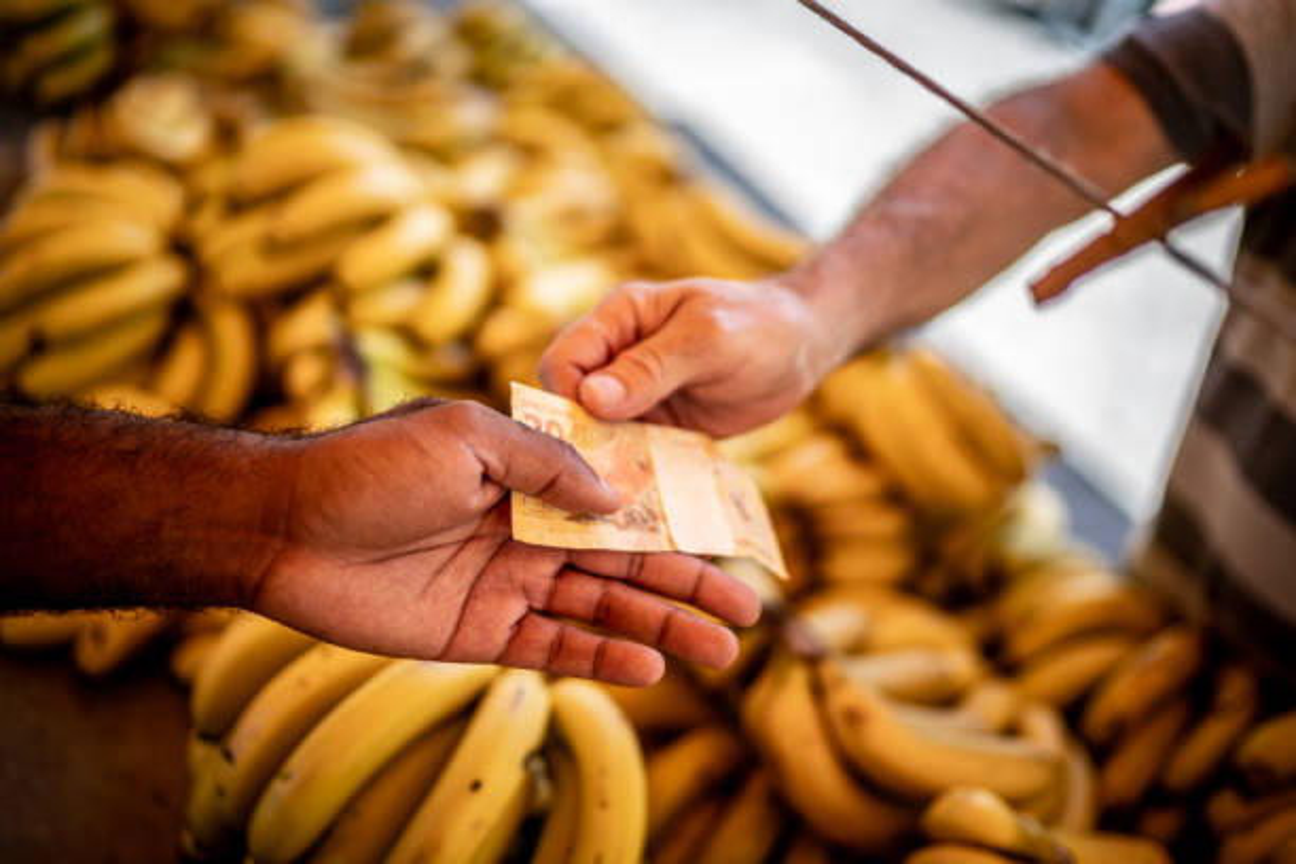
Q1. What depth does the camera see the paper money at?
A1. 380 millimeters

Q2. is the camera less than 1000 millimeters away from the bunch of banana @ <928, 430>
A2. Yes

Q3. What is the depth separation between the banana @ <928, 748> and point <15, 26>, the farther of the two?
A3. 448 millimeters

Q4. How far away from the viewer does point <361, 310> sit?
A4. 600 millimeters

